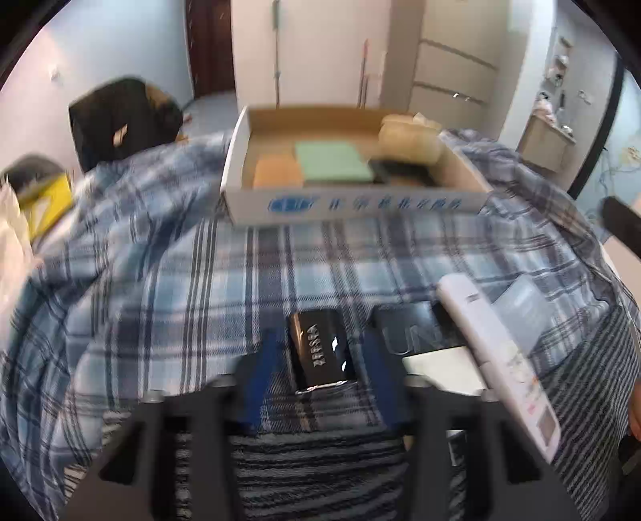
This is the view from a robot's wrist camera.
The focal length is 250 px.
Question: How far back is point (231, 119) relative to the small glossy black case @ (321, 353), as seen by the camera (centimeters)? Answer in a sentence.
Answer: Along the optical axis, point (231, 119) lies beyond the small glossy black case @ (321, 353) by 211.9 cm.

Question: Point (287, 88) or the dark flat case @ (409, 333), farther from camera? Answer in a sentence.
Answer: In this photo, of point (287, 88) and the dark flat case @ (409, 333), the more distant one is point (287, 88).

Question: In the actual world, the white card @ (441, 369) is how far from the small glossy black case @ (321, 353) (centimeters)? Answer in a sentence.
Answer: From the white card @ (441, 369) to the small glossy black case @ (321, 353) it is 6.5 cm.

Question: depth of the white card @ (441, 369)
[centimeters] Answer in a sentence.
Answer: The white card @ (441, 369) lies at roughly 11.0 cm from the camera.

